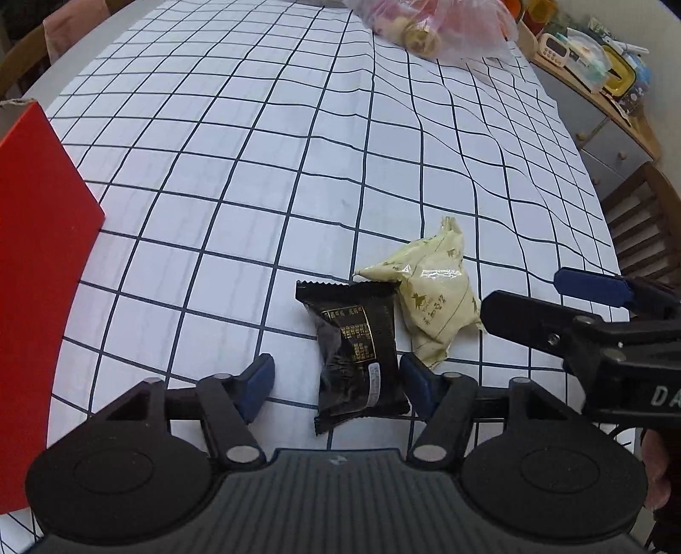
<question>At what distance from the camera does the spot at (223, 185) appear? Report lengths in cm.</question>
<answer>approximately 20.3 cm</answer>
<question>How far does the spot at (223, 185) sit from the spot at (140, 274)? Report lengths in cm.</question>
<answer>approximately 8.2 cm</answer>
<question>What's the depth to the spot at (235, 71)? Report lengths in cm.</question>
<answer>approximately 25.4 cm</answer>
<question>Depth to the spot at (437, 128), please. Report lengths in cm.</question>
<answer>approximately 27.1 cm</answer>
<question>What's the distance to the spot at (576, 302) from the camera position? Report lengths in cm.</question>
<answer>approximately 22.7 cm</answer>
